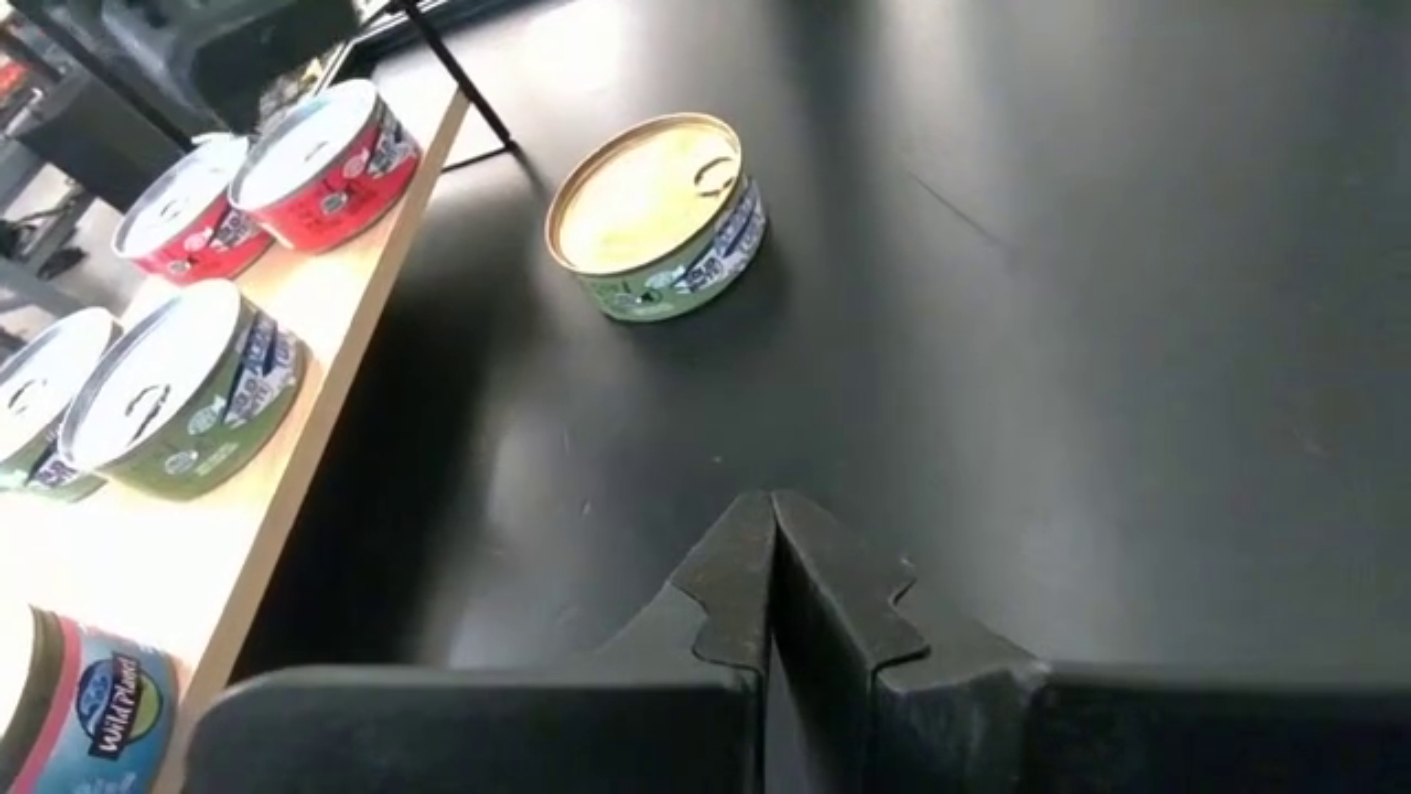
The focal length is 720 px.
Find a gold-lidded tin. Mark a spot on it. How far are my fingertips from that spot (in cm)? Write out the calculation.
Where the fingertips would meet: pixel (776, 528), depth ~ 11.0 cm
Gold-lidded tin: pixel (651, 221), depth ~ 26.7 cm
Ahead = object depth - fingertip depth = 26.7 - 11.0 = 15.7 cm
Right of the fingertips ~ -3.2 cm
Down from the fingertips ~ -8.7 cm
Distance = sqrt(ahead**2 + right**2 + down**2) = sqrt(15.7**2 + (-3.2)**2 + (-8.7)**2) = 18.2 cm
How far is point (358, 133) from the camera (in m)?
0.31
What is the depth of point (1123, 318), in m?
0.21
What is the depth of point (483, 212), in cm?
37.9
